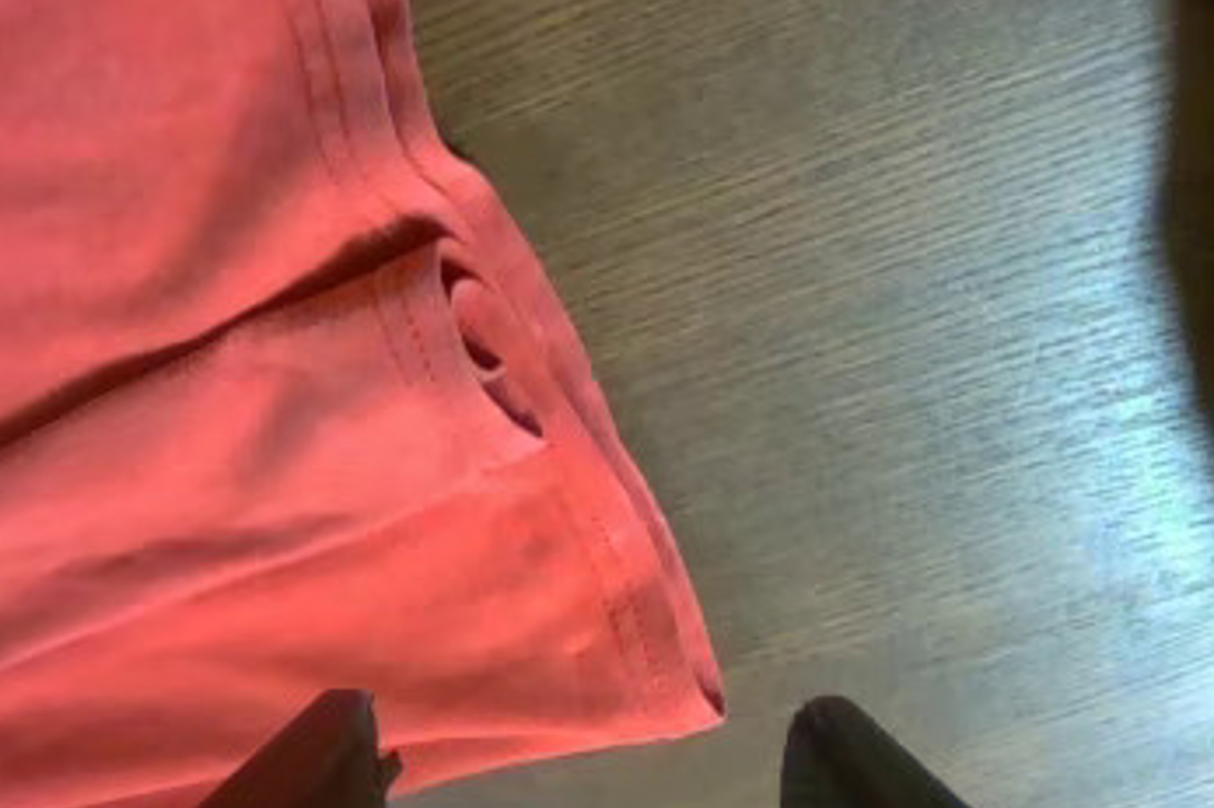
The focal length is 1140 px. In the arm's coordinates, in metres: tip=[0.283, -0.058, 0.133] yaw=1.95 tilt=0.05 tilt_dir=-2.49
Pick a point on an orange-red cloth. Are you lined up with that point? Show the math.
Orange-red cloth: at (43, 428)
Going straight down, the gripper lands at: (596, 246)
Gap right in the image ~ -0.119 m
Gap up in the image ~ -0.043 m
Image right, in the arm's axes = (cos(yaw), sin(yaw)) = (cos(1.95), sin(1.95)) = (-0.370, 0.929)
Image up, in the arm's axes = (-sin(yaw), cos(yaw)) = (-0.929, -0.370)
Move = gap right * image right + gap up * image up = -0.119 * (-0.370, 0.929) + (-0.043) * (-0.929, -0.370) = (0.084, -0.095) m
Goal = tip + move = (0.283, -0.058) + (0.084, -0.095) = (0.367, -0.153) m
Length of the move = sqrt(0.084**2 + (-0.095)**2) = 0.127 m
Lined up (within 0.02 m)? 0.127 >= 0.02, so no
